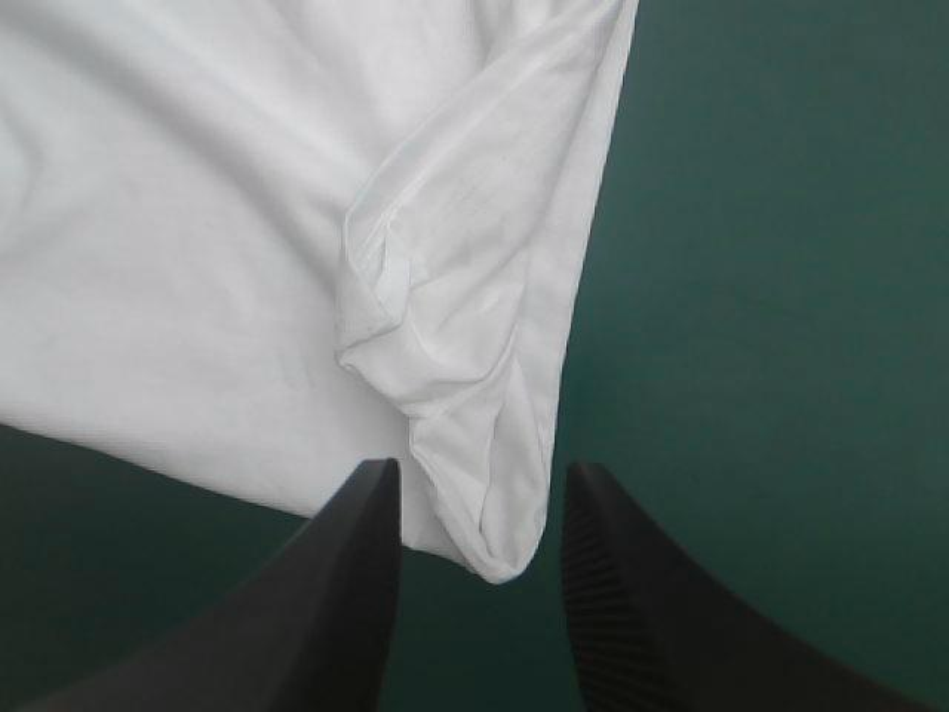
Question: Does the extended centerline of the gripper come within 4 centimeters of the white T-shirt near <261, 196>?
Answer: No

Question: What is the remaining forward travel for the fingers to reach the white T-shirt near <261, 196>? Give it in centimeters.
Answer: Around 18 centimeters forward.

